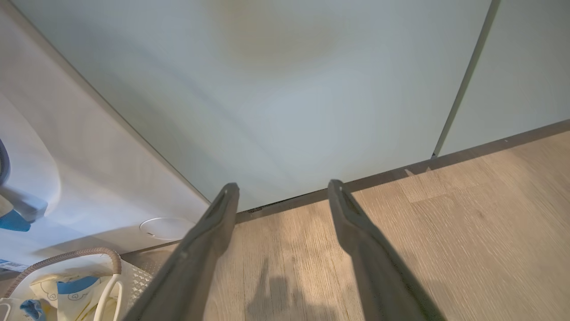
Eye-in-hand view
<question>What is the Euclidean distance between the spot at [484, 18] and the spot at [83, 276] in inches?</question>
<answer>Approx. 30.9 inches</answer>
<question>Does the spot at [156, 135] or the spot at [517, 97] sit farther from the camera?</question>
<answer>The spot at [517, 97]</answer>
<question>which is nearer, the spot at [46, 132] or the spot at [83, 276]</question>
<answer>The spot at [46, 132]</answer>
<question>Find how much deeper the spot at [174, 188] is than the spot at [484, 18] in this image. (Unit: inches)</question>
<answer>Approx. 5.1 inches</answer>
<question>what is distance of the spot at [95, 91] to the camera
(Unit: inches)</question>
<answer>Approx. 8.3 inches</answer>
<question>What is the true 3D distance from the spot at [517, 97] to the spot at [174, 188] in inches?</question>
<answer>Approx. 21.9 inches</answer>
